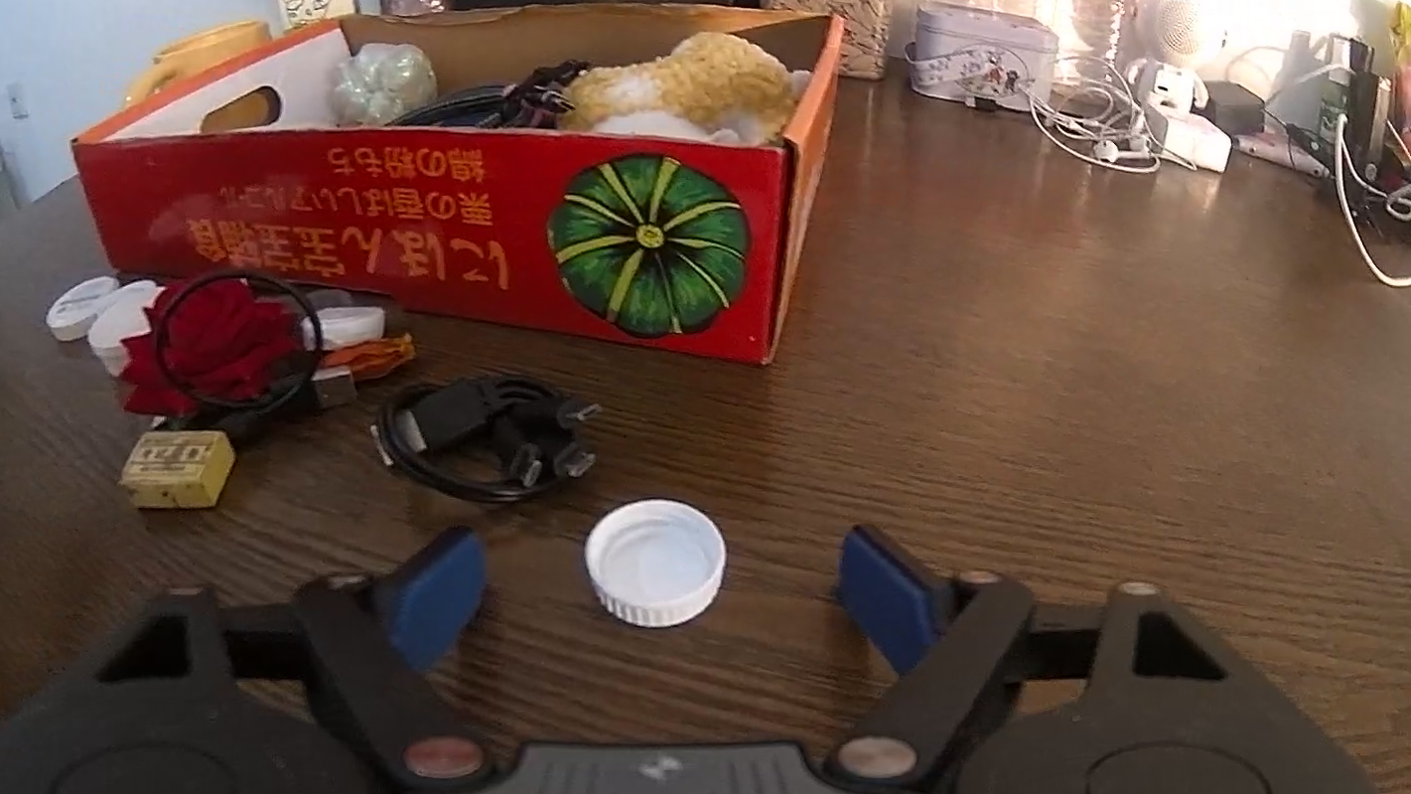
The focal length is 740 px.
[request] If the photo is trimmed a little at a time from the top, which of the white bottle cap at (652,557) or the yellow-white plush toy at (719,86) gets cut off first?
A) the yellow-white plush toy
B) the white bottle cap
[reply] A
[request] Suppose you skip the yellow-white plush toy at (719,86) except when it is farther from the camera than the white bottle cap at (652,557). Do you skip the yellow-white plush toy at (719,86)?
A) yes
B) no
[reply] B
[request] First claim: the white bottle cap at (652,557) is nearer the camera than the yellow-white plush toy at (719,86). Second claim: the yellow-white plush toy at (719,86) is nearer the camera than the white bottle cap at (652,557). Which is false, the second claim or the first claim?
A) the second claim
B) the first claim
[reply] A
